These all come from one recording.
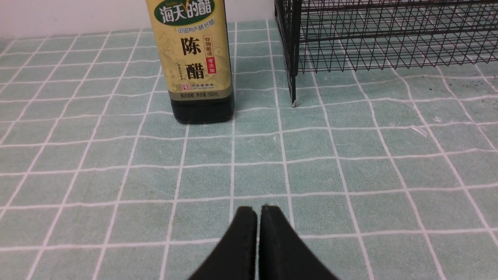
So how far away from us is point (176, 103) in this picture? 348 mm
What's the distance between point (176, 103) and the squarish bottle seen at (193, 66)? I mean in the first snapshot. 46 mm
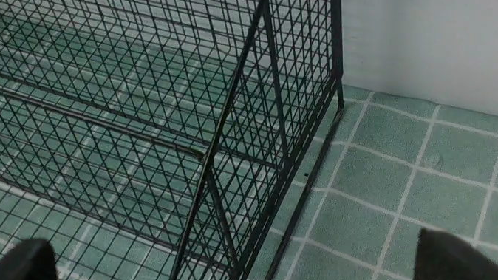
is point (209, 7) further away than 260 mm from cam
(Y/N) Y
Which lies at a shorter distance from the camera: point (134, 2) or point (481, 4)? point (481, 4)
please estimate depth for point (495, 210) 444 mm
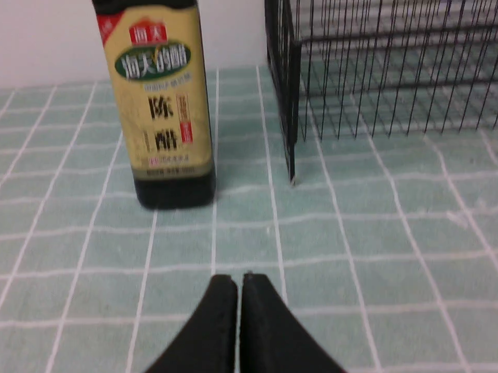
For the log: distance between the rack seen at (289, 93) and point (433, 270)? 170 mm
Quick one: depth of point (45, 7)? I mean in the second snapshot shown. 585 mm
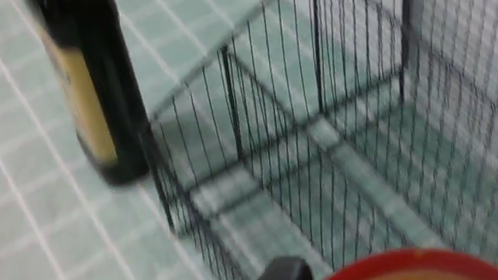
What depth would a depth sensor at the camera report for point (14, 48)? 821 mm
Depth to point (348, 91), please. 727 mm
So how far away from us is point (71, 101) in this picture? 607 mm
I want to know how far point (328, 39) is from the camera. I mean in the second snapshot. 455 mm
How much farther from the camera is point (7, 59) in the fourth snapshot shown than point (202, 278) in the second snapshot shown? 373 mm
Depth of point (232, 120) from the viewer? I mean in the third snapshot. 486 mm
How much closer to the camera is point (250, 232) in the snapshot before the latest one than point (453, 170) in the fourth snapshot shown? 290 mm
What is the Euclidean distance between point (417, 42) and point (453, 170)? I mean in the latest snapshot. 114 mm
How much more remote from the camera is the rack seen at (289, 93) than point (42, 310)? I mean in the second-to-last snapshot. 79 mm
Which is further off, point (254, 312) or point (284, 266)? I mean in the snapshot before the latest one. point (284, 266)
